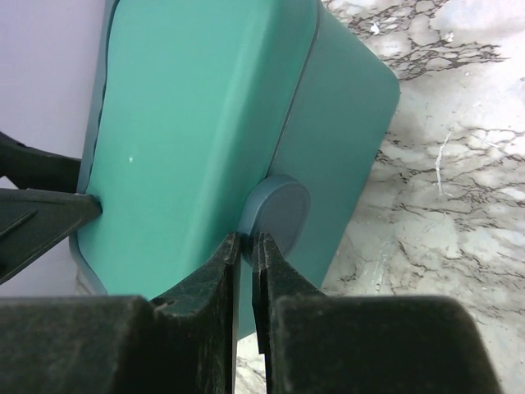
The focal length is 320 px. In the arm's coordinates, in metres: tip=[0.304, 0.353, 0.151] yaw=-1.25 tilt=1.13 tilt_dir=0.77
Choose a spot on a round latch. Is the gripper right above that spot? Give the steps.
Round latch: at (276, 215)
Spot straight below the gripper: (285, 235)
Offset right in the picture ≈ 0.009 m (measured in the arm's xy plane; from this camera angle, the point appears left of the landing spot)
Offset up in the picture ≈ 0.010 m
Picture right, in the arm's axes = (cos(yaw), sin(yaw)) = (cos(-1.25), sin(-1.25)) = (0.315, -0.949)
Picture up, in the arm's axes = (-sin(yaw), cos(yaw)) = (0.949, 0.315)
Move = offset right × picture right + offset up × picture up = 0.009 × (0.315, -0.949) + 0.010 × (0.949, 0.315) = (0.012, -0.005) m
New position = tip + move = (0.304, 0.353) + (0.012, -0.005) = (0.316, 0.348) m
Length of the move = √(0.012² + (-0.005)²) = 0.013 m
Lined up (within 0.02 m)? 0.013 < 0.02, so yes
